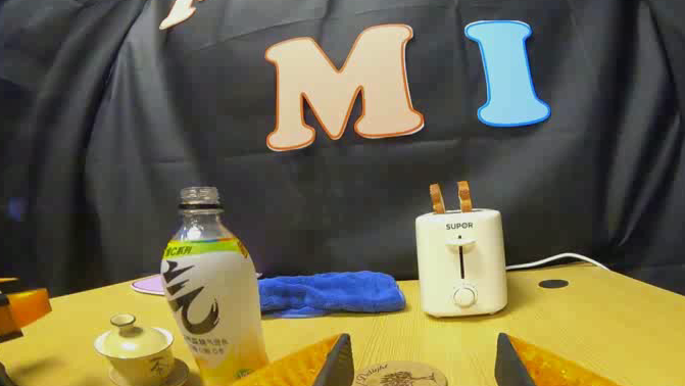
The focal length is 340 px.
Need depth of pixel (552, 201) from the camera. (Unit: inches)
24.7 inches
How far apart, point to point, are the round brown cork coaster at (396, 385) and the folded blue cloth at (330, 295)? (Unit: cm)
28.0 centimeters
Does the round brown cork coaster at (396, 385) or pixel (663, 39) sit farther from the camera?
pixel (663, 39)
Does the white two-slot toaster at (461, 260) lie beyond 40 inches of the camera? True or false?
false
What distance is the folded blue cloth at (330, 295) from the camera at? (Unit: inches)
21.0 inches
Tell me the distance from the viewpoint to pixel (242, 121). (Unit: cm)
85.4 centimeters
